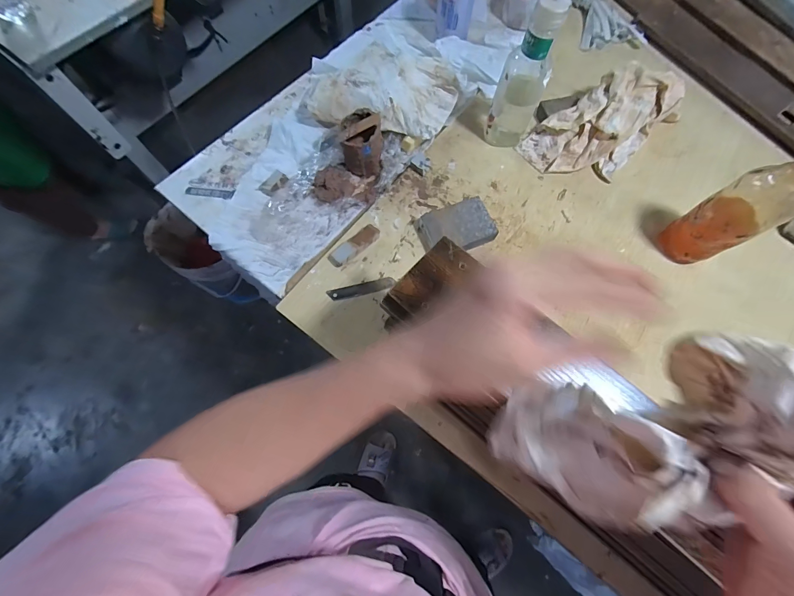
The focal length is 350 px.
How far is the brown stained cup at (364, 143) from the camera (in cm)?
54.3
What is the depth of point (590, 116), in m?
0.516
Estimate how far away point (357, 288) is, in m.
0.498
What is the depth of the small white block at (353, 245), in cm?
51.4
